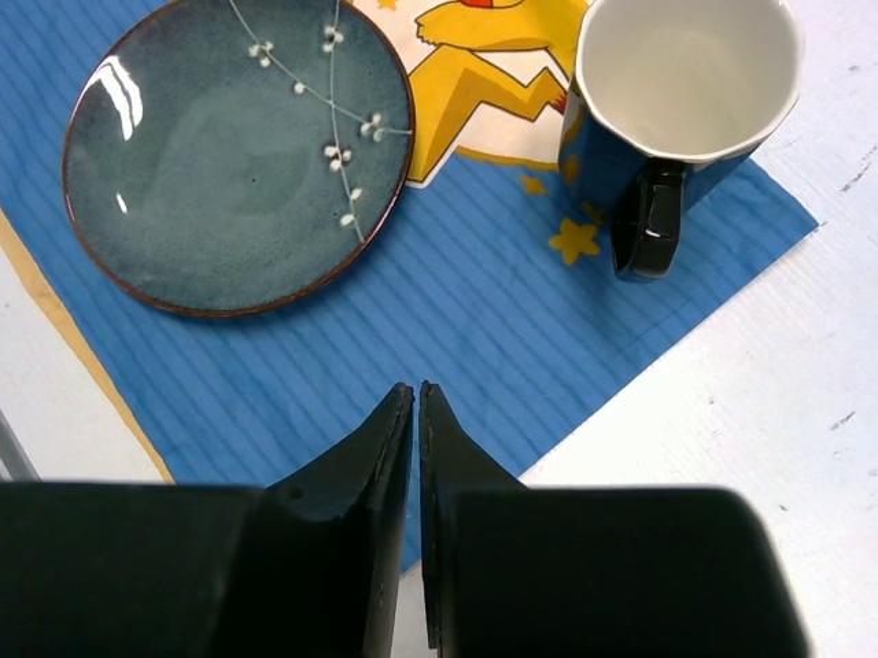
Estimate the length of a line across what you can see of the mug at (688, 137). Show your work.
Physical size ≈ 7.4 cm
Edge pixels: (565, 121), (755, 147)
Apparent size = √((755 − 565)² + (147 − 121)²) = 192 px
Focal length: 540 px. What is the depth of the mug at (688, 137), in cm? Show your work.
Depth = focal length × physical size ÷ apparent size = 540 × 7.4 ÷ 192 = 20.8 cm
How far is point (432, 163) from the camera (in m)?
0.321
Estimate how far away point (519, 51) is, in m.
0.328
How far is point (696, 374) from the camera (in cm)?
28.5
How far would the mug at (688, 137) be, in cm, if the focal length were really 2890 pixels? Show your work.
Depth = focal length × physical size ÷ apparent size = 2890 × 7.4 ÷ 192 = 111.4 cm
